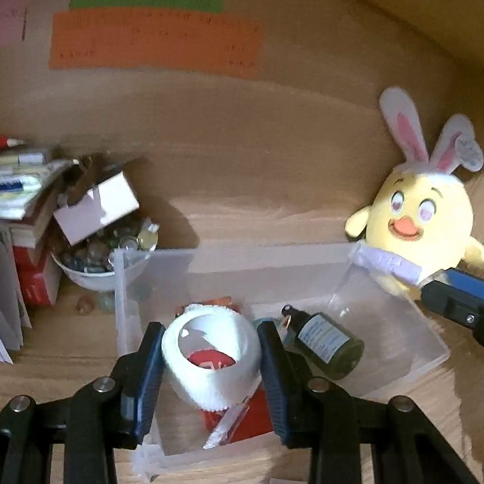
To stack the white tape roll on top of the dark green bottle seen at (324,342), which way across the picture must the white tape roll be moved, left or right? right
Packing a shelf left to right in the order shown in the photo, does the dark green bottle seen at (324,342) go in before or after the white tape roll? after
